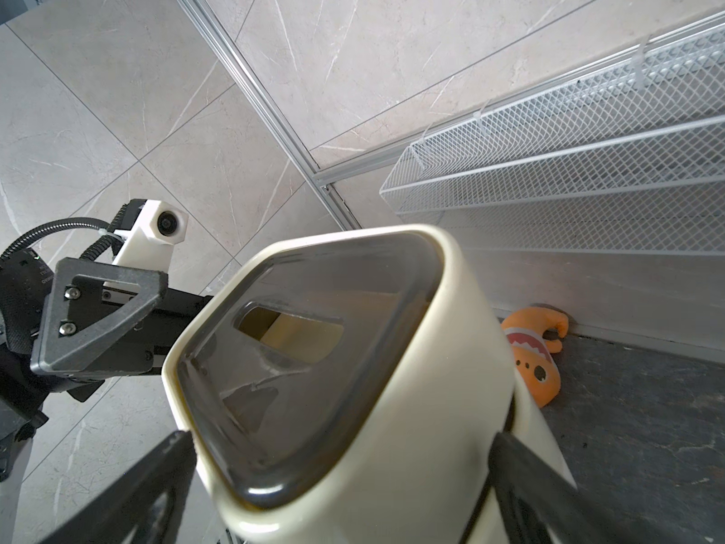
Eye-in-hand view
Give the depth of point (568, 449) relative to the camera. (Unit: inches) 18.8in
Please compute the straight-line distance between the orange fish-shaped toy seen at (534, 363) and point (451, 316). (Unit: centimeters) 49.3cm
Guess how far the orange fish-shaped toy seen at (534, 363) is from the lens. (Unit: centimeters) 50.4cm
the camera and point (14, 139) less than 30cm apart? no
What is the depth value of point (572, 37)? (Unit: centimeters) 32.3cm
